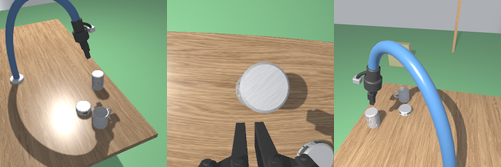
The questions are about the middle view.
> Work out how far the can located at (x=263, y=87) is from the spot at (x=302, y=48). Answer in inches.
About 7.2 inches.
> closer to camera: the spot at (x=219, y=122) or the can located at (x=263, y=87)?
The can located at (x=263, y=87).
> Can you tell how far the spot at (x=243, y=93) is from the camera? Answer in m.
About 0.244 metres.
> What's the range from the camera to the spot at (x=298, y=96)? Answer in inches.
About 14.6 inches.
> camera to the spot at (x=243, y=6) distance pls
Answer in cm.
About 114.8 centimetres.
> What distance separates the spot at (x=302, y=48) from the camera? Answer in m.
About 0.379 metres.
